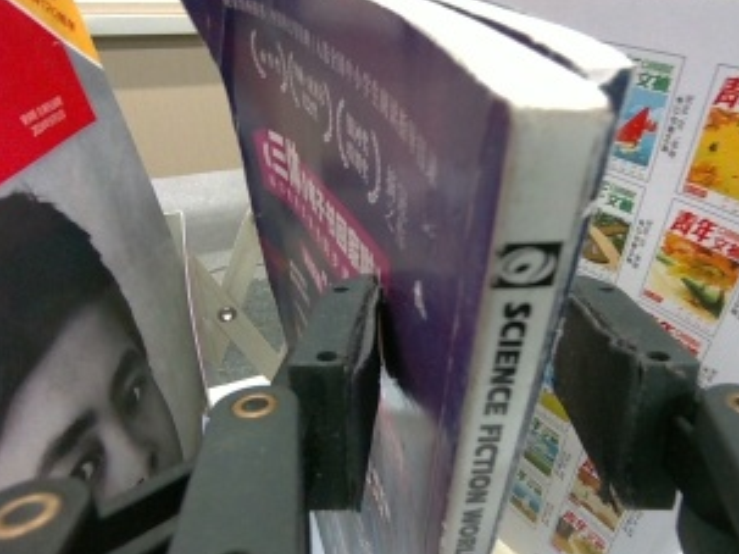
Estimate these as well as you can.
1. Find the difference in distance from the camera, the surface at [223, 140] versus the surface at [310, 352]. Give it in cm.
136.3 centimetres
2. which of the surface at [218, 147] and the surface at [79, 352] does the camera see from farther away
the surface at [218, 147]
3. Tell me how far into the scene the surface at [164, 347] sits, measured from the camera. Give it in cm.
22.2 centimetres
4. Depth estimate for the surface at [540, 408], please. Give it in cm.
21.3 centimetres
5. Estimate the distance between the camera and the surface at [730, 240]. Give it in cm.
13.0 centimetres
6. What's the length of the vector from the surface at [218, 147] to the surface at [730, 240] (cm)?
144.3 centimetres
